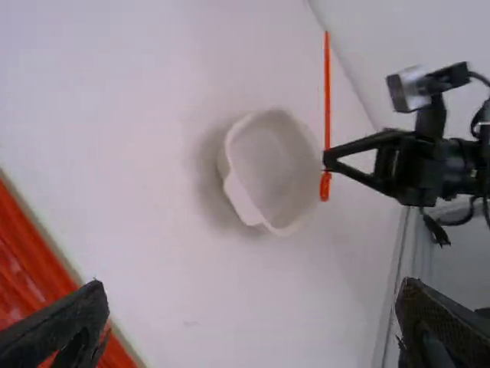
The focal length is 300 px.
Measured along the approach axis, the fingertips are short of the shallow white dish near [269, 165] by 330 millimetres.
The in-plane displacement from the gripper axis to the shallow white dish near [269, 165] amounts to 26 millimetres to the right and 89 millimetres down.
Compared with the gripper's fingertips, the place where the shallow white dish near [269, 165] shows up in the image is higher.
